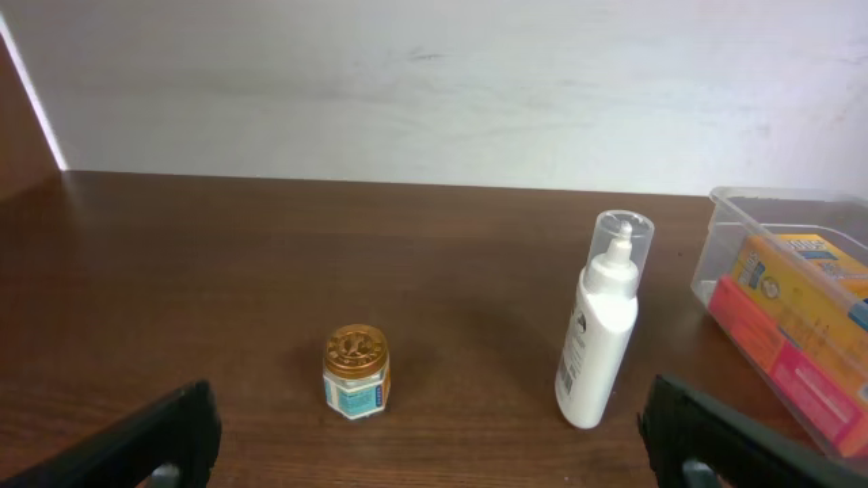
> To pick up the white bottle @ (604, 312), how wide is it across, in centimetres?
3.3 centimetres
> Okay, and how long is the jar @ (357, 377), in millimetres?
60 millimetres
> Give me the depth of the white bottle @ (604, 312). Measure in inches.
9.4 inches
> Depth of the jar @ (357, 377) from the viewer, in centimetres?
26.6 centimetres
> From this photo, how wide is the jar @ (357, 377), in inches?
1.6 inches
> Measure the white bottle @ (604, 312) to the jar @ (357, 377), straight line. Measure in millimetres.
148 millimetres
